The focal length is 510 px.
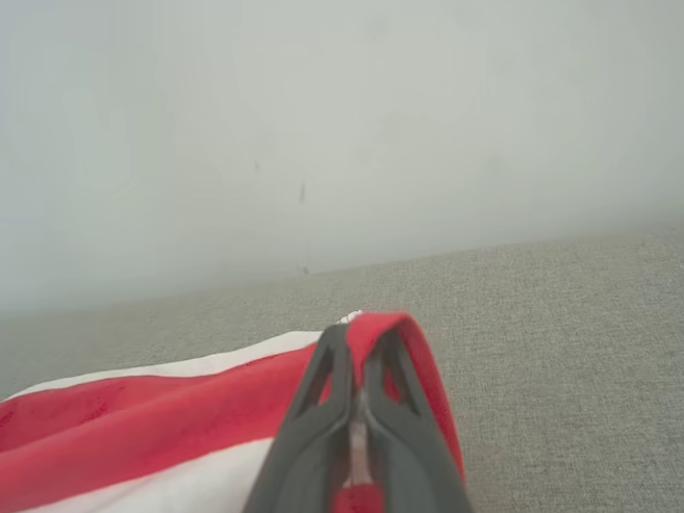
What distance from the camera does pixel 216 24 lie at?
1.416ft

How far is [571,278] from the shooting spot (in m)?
0.293

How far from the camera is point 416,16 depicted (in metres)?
0.400

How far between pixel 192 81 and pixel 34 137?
0.179 m

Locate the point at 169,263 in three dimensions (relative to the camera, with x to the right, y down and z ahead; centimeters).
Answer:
(-18.6, 0.9, 56.8)

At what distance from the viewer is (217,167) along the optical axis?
497 mm

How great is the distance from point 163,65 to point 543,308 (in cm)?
36.8

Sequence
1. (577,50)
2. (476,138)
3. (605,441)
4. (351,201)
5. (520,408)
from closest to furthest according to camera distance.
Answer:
(605,441) → (520,408) → (577,50) → (476,138) → (351,201)

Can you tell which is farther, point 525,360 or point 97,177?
point 97,177

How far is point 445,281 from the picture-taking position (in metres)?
0.328

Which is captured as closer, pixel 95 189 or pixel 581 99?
pixel 581 99

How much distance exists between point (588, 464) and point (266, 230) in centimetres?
39.3

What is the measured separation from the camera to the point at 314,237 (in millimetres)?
517

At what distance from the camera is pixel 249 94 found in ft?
1.495

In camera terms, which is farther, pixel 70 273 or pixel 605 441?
pixel 70 273

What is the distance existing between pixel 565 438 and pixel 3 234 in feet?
2.023

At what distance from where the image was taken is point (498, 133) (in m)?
0.430

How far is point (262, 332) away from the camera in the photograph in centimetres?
33.0

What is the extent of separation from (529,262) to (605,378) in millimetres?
113

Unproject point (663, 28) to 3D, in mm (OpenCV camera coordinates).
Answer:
(233, -165, 369)

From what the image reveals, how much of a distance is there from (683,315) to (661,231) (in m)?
0.091

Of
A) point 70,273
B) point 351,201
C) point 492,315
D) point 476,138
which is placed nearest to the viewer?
point 492,315

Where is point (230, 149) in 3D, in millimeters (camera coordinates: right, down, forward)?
(-99, -96, 484)
